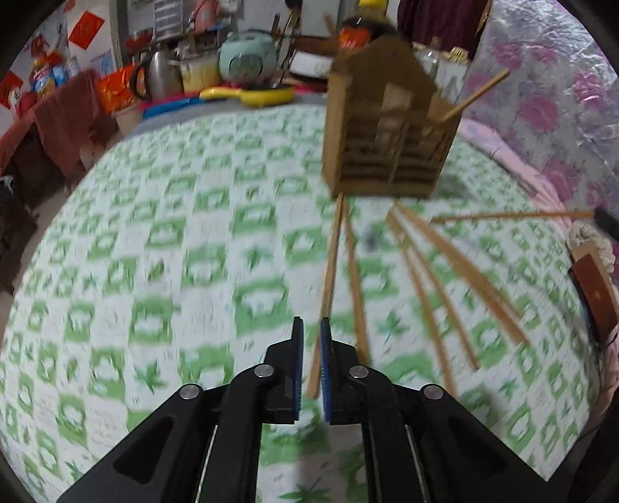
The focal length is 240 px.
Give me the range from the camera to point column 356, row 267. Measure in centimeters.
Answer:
21.0 cm
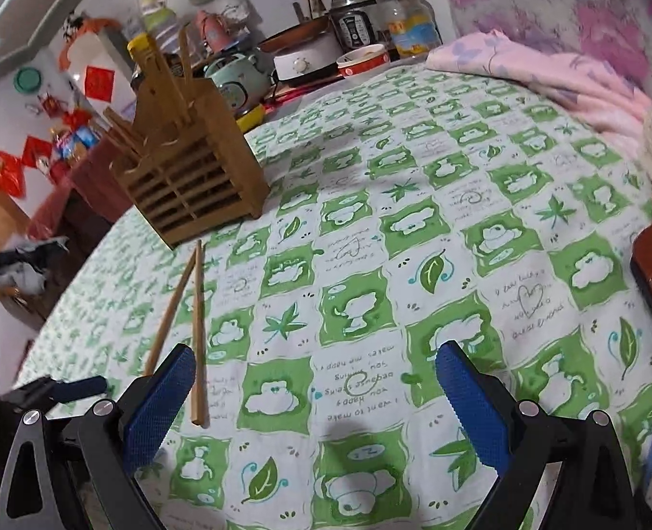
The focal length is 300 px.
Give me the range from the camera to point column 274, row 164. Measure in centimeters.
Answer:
38.3 cm
